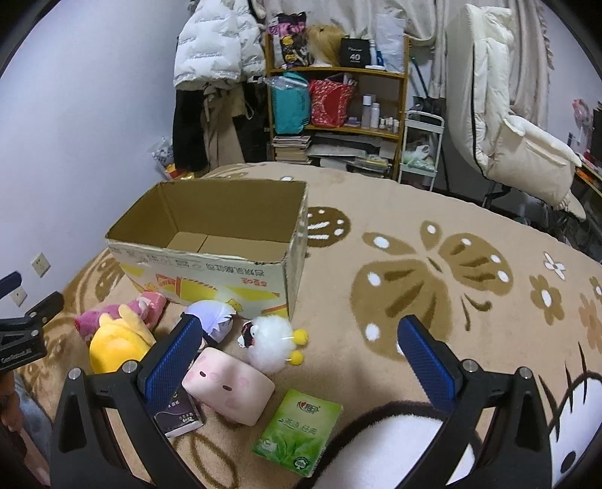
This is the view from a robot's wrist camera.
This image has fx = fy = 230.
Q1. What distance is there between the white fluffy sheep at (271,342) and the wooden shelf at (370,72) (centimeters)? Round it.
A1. 115 cm

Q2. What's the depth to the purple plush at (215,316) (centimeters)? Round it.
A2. 21 cm

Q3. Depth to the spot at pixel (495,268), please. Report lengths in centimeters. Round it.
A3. 30 cm

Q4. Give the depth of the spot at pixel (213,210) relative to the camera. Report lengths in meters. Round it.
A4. 0.34 m

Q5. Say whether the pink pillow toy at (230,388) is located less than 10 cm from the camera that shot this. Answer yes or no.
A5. No

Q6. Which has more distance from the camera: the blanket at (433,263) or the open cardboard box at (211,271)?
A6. The blanket

